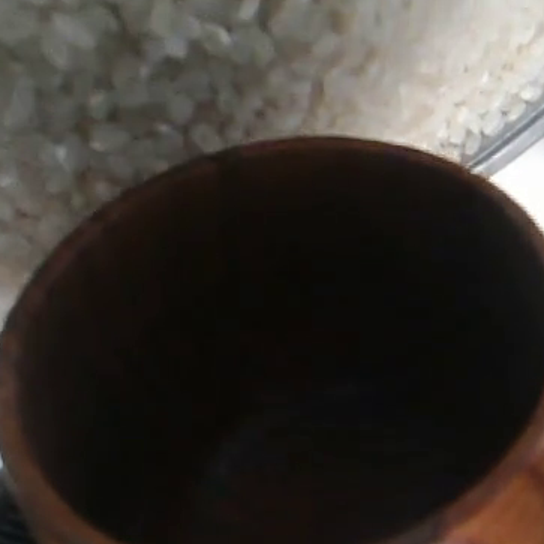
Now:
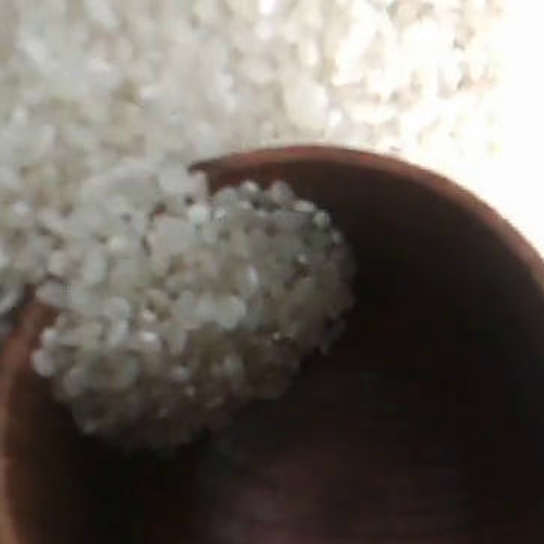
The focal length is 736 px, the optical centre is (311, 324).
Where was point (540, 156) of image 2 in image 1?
out of view
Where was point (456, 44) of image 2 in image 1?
out of view
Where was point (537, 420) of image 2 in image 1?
on the gripper
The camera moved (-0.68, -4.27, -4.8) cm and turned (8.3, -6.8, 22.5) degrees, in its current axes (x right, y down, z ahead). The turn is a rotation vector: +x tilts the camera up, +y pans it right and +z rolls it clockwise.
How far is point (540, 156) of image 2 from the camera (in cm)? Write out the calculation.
In image 1: out of view, so can't triangulate
Depth: about 16.2 cm
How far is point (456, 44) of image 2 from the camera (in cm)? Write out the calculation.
In image 1: out of view, so can't triangulate
Depth: about 12.9 cm
